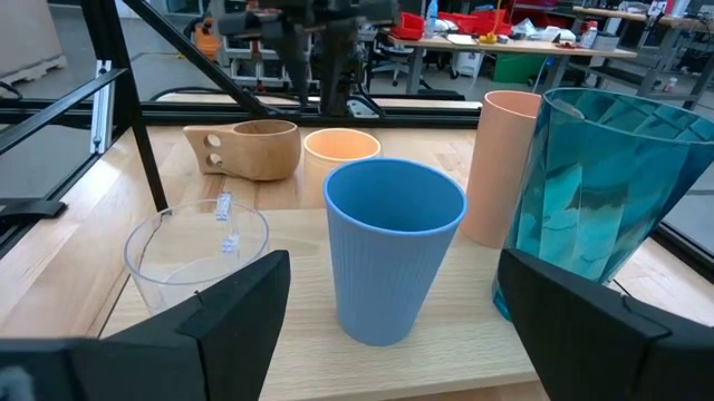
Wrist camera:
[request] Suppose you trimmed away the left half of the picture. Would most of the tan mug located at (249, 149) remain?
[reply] no
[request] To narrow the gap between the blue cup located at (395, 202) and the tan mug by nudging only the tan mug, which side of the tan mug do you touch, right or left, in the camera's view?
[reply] left
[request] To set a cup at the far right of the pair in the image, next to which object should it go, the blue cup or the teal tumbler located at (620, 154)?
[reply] the teal tumbler
